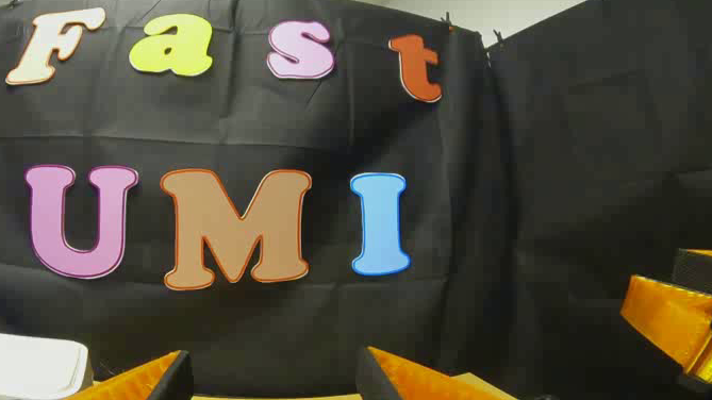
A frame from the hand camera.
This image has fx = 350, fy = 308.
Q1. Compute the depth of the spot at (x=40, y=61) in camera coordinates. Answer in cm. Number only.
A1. 52.7

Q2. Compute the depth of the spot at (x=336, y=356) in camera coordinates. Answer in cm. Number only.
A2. 77.0

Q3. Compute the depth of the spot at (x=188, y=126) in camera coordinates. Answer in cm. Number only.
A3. 68.7

